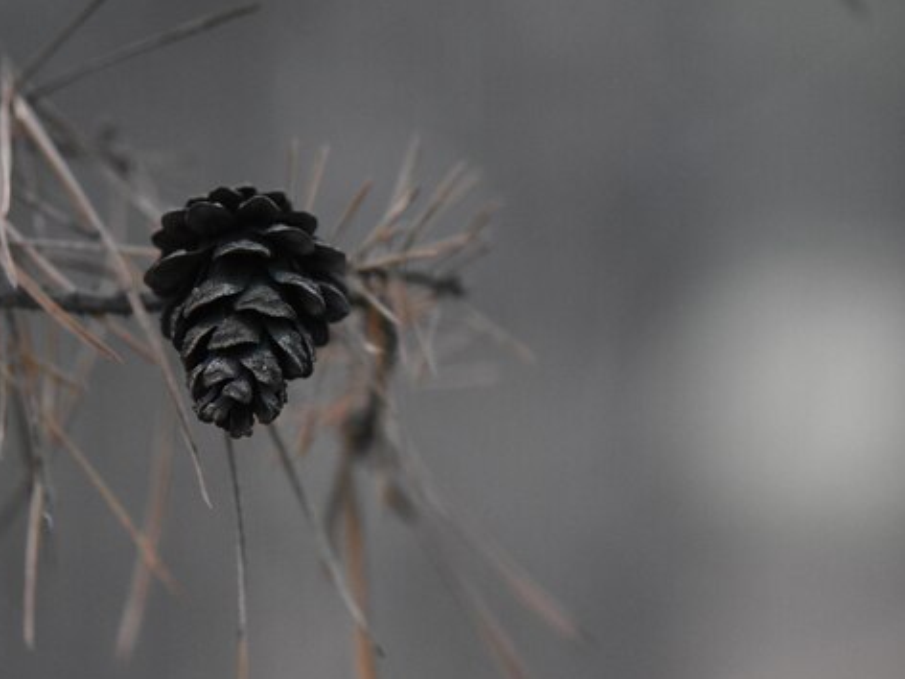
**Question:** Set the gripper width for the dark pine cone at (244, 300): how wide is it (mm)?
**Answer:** 40 millimetres

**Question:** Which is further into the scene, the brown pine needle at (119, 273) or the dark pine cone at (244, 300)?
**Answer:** The brown pine needle

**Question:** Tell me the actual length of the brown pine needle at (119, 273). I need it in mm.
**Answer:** 89 millimetres

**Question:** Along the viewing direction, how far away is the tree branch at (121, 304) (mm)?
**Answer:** 382 millimetres

